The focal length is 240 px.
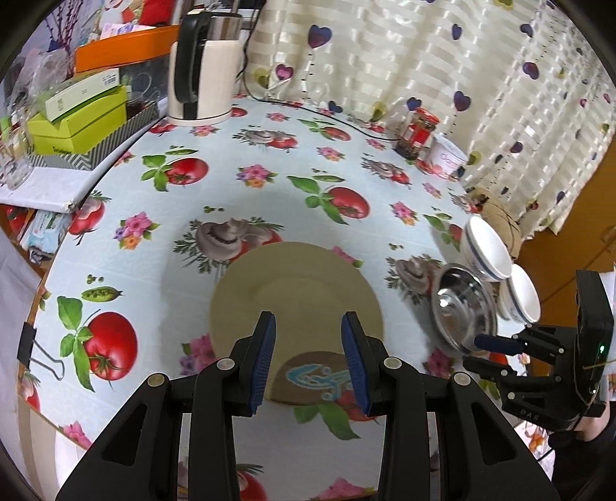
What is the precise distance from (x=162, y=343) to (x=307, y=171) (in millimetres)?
310

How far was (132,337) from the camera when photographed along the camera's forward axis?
0.163 metres

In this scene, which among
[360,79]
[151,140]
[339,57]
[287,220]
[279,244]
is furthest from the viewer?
[360,79]

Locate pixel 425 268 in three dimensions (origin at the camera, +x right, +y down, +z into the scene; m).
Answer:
(0.168, 0.014, 0.306)

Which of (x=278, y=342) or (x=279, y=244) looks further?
(x=279, y=244)

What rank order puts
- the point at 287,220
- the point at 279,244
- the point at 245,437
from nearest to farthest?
the point at 245,437, the point at 279,244, the point at 287,220

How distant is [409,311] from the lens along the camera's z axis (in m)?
0.258

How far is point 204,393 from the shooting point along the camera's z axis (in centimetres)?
6.0

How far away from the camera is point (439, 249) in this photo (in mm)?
341

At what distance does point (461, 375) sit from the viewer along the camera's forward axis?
0.209ft

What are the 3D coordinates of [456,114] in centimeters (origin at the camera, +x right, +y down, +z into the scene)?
(45.2, -43.5, 50.9)

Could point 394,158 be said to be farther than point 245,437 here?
Yes

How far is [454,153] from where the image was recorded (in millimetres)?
470

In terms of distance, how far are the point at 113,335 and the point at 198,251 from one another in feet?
0.413

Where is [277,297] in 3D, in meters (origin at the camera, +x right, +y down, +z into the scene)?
(-0.025, 0.033, 0.205)

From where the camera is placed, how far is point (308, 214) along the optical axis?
0.301m

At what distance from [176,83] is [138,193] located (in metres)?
0.182

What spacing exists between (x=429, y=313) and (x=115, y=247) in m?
0.381

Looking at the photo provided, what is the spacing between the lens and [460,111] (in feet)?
1.610

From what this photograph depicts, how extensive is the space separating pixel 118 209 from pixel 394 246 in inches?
14.74

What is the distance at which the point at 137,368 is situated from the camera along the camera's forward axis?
0.492 feet

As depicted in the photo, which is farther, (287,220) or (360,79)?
(360,79)

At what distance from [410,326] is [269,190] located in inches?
9.74
